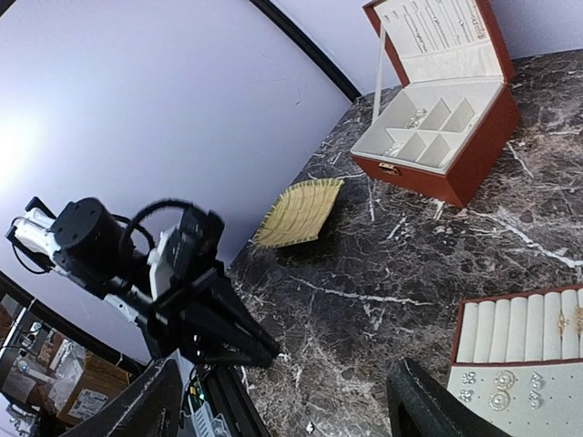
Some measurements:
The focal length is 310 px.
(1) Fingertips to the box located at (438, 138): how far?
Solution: 411 mm.
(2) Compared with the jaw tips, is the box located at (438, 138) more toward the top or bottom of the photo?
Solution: Top.
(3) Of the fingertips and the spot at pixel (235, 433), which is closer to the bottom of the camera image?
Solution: The spot at pixel (235, 433).
